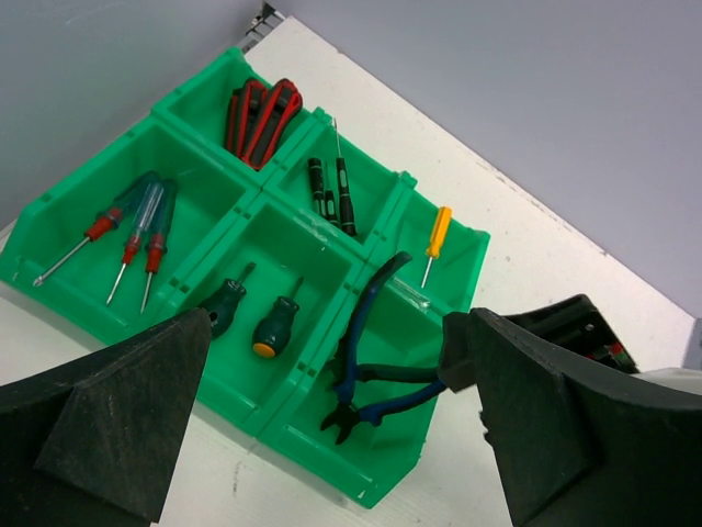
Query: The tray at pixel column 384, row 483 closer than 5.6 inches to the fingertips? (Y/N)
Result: N
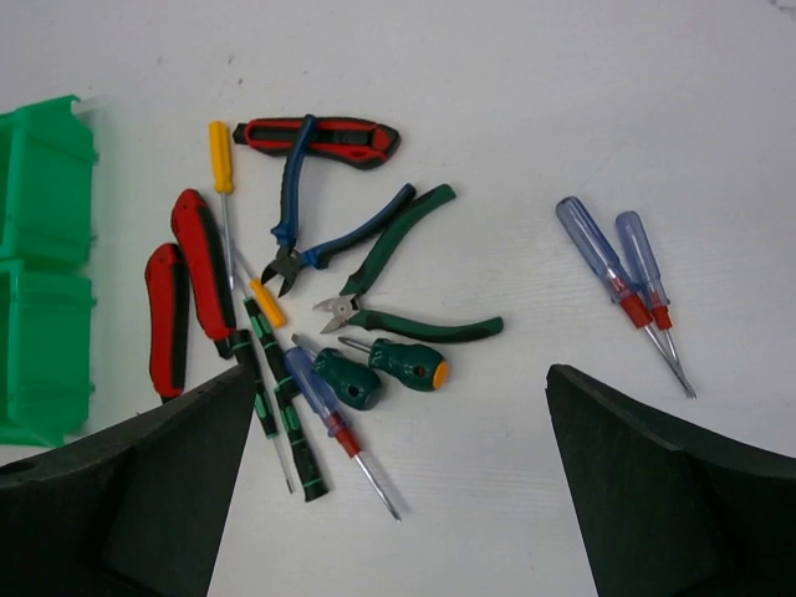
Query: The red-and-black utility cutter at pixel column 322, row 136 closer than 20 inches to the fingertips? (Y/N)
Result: Y
